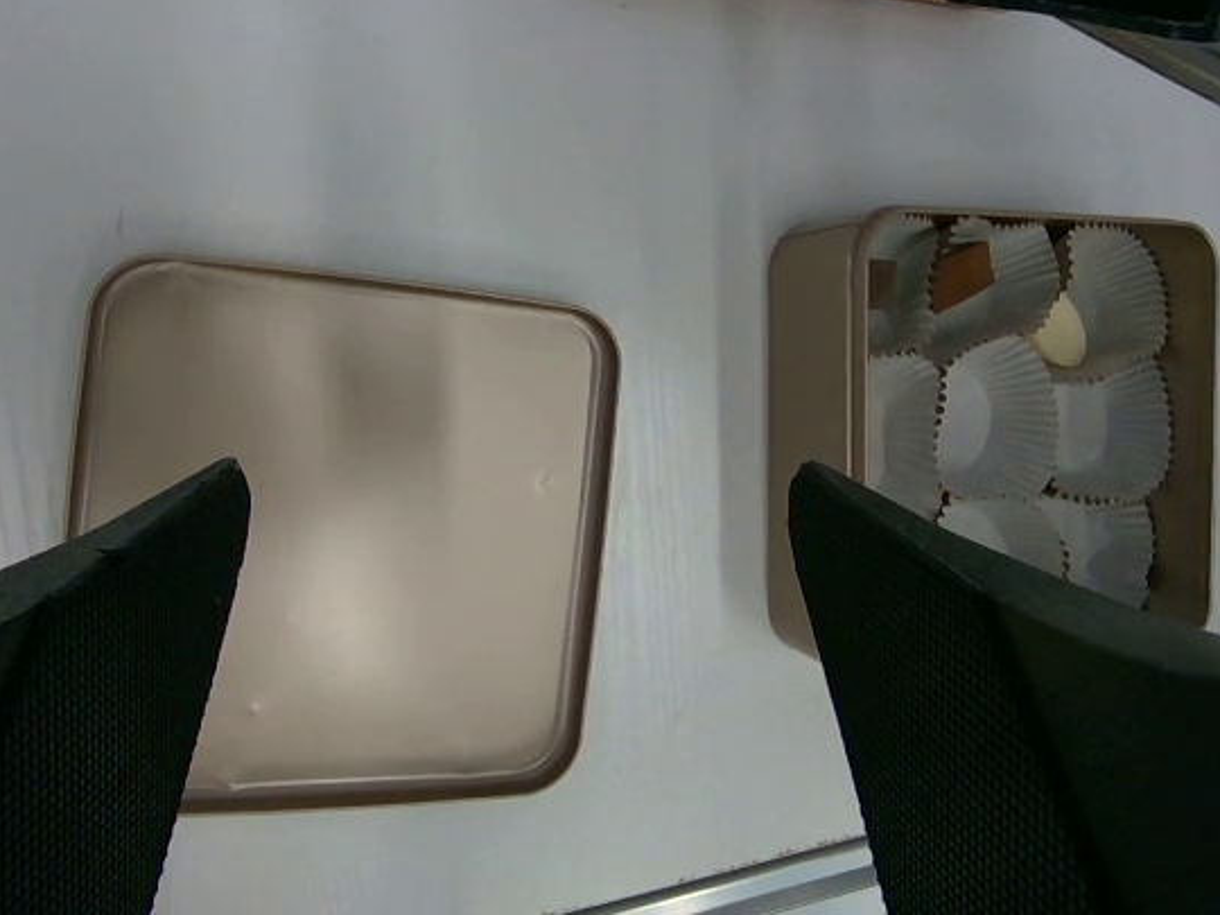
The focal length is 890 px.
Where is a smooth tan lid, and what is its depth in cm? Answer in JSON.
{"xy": [344, 509], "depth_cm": 31.7}
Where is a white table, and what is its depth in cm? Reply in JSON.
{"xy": [265, 57], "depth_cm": 30.4}
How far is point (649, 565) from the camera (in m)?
0.356
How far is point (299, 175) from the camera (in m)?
0.309
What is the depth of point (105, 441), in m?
0.291
